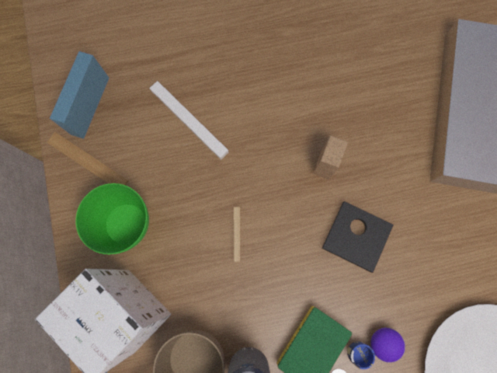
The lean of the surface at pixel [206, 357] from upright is 90 degrees.
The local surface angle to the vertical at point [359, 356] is 90 degrees.
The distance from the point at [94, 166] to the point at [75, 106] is 4 inches.
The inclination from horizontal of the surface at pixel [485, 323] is 24 degrees.
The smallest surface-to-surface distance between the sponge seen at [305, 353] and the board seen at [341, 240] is 3 inches.
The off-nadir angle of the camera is 11 degrees.
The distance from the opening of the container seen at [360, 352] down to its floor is 1 inch.
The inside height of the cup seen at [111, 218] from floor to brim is 3 inches.
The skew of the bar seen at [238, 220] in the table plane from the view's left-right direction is 90 degrees.
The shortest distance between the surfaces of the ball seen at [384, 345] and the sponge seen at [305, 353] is 1 inch.
